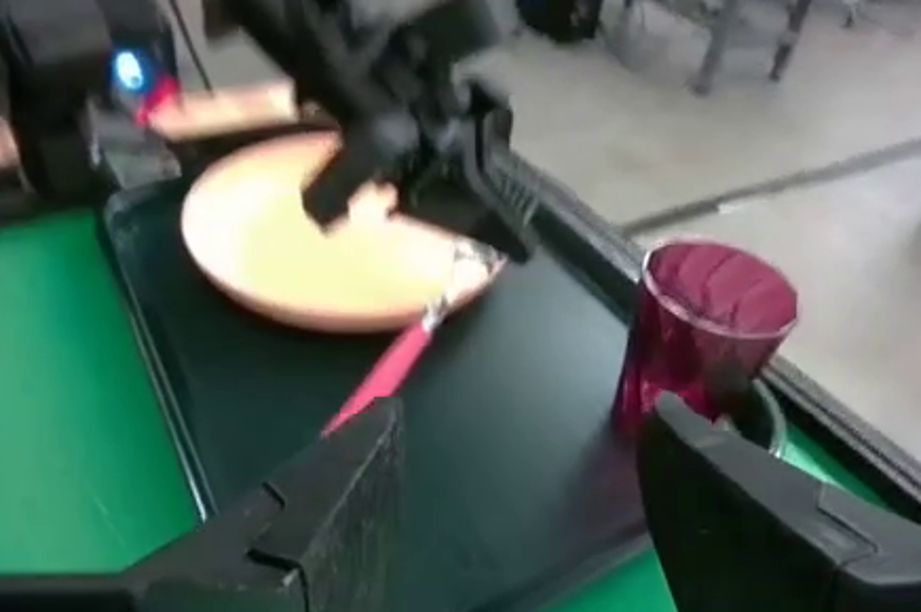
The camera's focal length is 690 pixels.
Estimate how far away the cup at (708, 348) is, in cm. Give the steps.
Real size ≈ 7.8 cm
Edge pixels: (631, 332), (767, 360)
Size in pixels = sqrt((767 - 631)^2 + (360 - 332)^2) = 139 px
Depth = focal length * real size / size in pixels = 690 * 7.8 / 139 = 38.7 cm
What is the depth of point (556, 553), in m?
0.364
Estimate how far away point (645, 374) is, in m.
0.413
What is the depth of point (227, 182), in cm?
55.4
